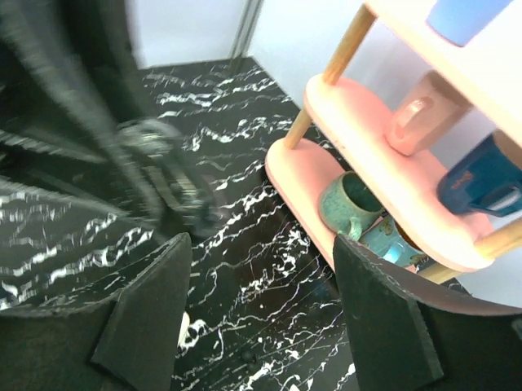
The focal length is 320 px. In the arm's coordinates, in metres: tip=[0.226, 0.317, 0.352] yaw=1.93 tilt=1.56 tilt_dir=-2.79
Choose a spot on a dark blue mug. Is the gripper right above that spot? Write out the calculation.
Dark blue mug: at (484, 181)
Where the gripper would land: (175, 378)
Offset right in the picture: about 0.328 m
Offset up in the picture: about 0.196 m
Picture right, in the arm's axes = (cos(yaw), sin(yaw)) = (cos(1.93), sin(1.93)) = (-0.352, 0.936)
Picture up, in the arm's axes = (-sin(yaw), cos(yaw)) = (-0.936, -0.352)
Move = offset right * picture right + offset up * picture up = 0.328 * (-0.352, 0.936) + 0.196 * (-0.936, -0.352) = (-0.299, 0.238) m
Goal = tip + move = (0.226, 0.317) + (-0.299, 0.238) = (-0.073, 0.555) m
Distance to move = sqrt((-0.299)^2 + 0.238^2) = 0.382 m
Lined up (within 0.02 m)? 0.382 >= 0.02, so no
